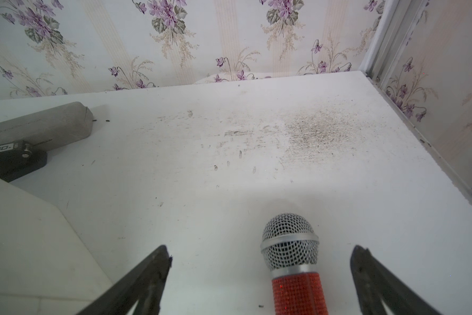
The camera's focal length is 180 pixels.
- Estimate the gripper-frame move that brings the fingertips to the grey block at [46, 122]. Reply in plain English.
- Travel 32.6 centimetres left, 0.6 centimetres up and 20.0 centimetres forward.
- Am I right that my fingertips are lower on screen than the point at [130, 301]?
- No.
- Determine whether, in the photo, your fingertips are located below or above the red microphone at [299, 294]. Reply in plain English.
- The fingertips appear above the red microphone at [299, 294] in the photo.
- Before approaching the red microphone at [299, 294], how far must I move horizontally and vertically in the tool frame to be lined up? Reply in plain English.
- In gripper coordinates, pointing the fingers straight at the red microphone at [299, 294] calls for a shift of 3.0 centimetres right and 5.3 centimetres down.
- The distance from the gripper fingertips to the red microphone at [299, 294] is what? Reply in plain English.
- 6.2 centimetres, roughly.
